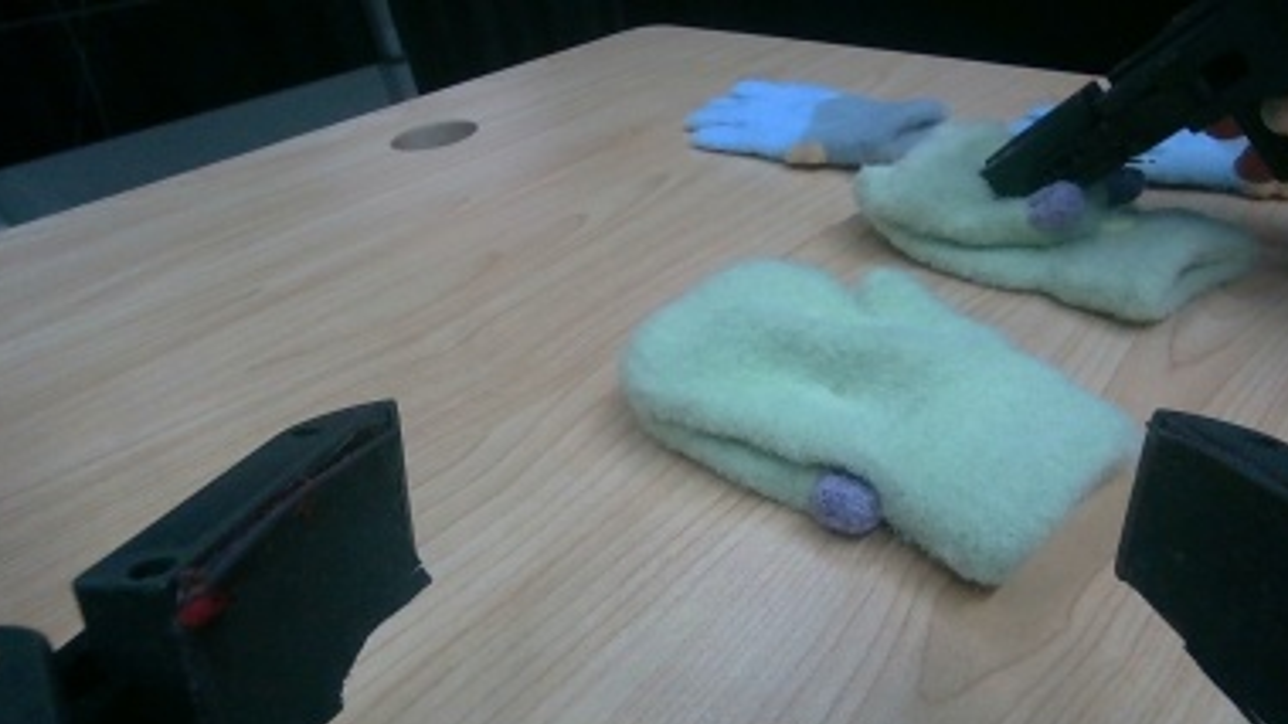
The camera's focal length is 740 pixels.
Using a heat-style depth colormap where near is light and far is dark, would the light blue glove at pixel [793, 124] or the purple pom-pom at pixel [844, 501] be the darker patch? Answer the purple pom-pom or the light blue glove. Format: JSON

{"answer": "the light blue glove"}

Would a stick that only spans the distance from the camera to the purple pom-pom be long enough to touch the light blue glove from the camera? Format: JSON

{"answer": "no"}

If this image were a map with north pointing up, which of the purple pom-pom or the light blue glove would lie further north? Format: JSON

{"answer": "the light blue glove"}

